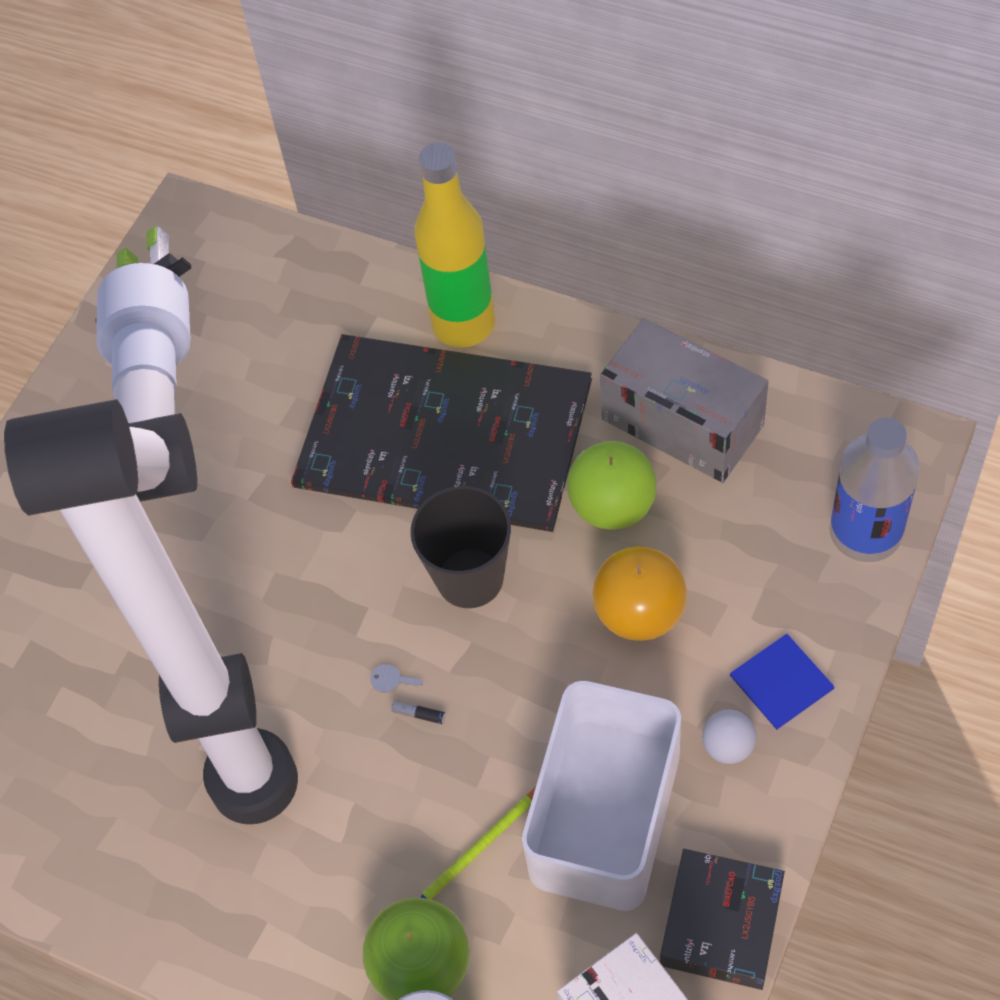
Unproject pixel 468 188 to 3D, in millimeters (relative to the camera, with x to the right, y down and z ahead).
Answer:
(-35, -342, 1916)

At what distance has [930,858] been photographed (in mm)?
2273

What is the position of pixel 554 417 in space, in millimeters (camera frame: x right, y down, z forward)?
(49, -74, 1566)

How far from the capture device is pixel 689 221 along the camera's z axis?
5.914 feet

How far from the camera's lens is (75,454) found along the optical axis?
0.944 m

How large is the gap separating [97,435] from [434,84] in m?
0.943

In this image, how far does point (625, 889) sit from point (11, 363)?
1802 mm

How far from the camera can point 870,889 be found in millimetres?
2259

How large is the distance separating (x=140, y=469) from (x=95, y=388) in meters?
0.590

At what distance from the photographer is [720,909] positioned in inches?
51.65

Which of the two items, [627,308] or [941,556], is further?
[941,556]

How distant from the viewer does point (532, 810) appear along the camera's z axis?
1312 mm

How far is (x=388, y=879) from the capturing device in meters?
1.373

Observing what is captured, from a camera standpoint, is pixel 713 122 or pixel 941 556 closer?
pixel 713 122

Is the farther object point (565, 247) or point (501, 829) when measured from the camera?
point (565, 247)

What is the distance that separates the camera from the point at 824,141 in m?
1.620

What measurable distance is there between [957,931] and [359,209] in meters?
1.177
